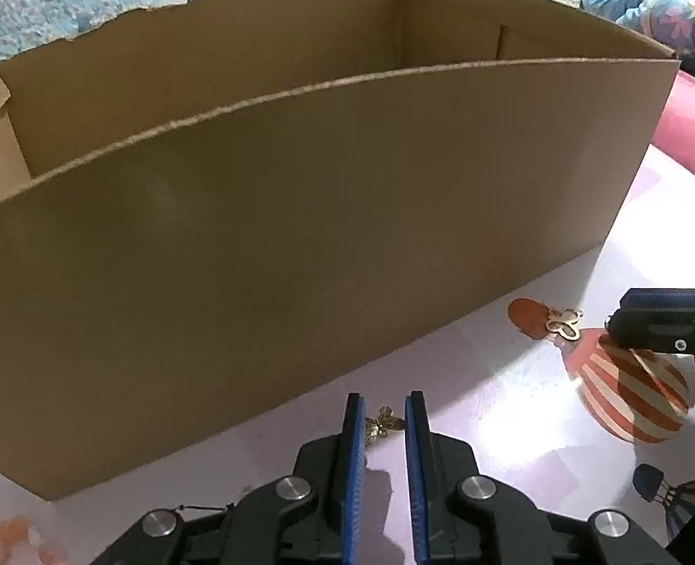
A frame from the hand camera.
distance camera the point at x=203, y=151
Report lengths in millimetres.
about 71 millimetres
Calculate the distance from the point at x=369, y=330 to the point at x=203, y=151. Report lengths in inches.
about 3.5 inches
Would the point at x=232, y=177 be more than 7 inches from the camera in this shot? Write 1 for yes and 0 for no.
0
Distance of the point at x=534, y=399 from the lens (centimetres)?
about 14.9 centimetres
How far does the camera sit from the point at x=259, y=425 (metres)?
about 0.146 metres
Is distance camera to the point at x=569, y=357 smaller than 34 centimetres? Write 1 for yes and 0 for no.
1
